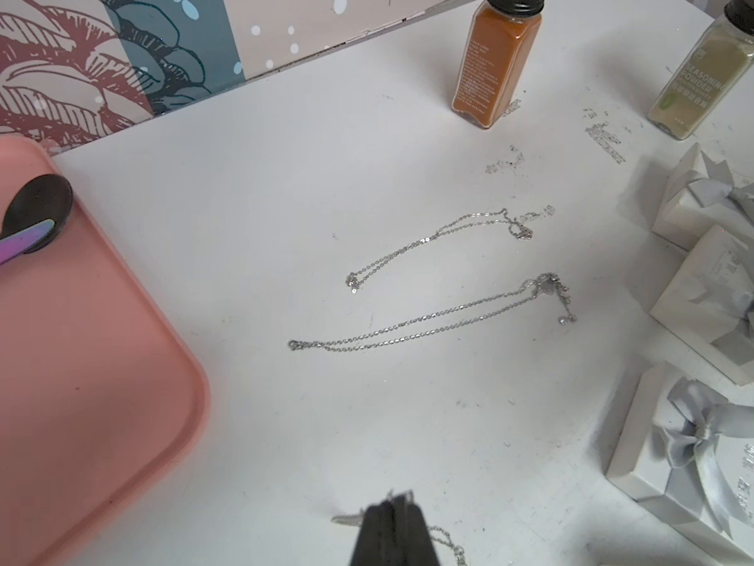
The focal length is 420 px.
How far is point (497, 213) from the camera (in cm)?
33.3
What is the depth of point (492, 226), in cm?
32.6
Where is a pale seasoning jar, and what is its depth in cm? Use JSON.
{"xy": [717, 70], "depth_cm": 34.4}
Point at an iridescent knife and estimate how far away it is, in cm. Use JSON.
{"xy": [3, 252], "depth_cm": 26.2}
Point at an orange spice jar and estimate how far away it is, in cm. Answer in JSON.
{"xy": [497, 63], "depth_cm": 32.7}
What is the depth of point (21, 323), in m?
0.25
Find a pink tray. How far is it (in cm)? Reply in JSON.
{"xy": [51, 402], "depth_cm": 23.3}
